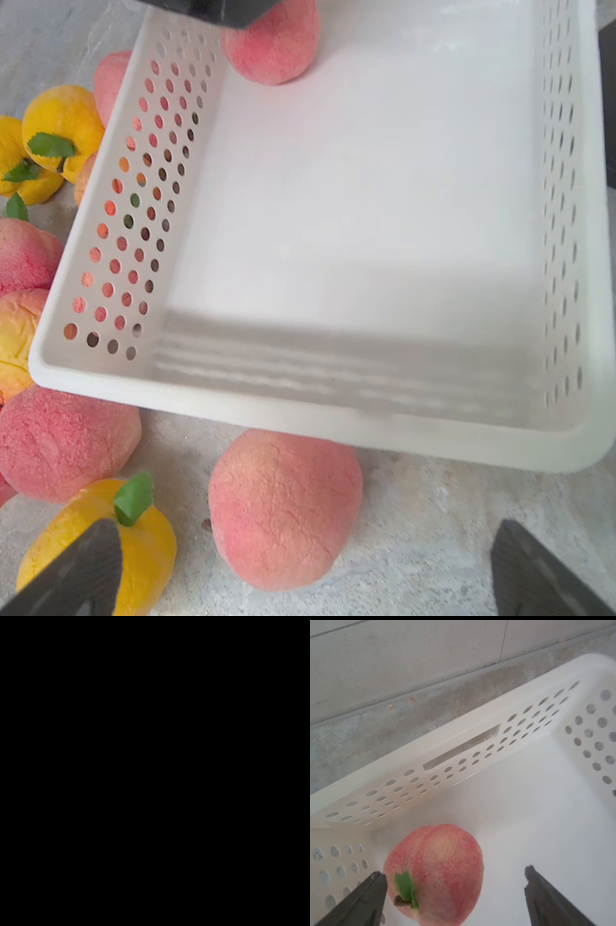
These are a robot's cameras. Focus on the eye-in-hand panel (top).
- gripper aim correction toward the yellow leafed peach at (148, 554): 3 inches to the left; 4 inches down
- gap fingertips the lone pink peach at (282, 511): 3 inches
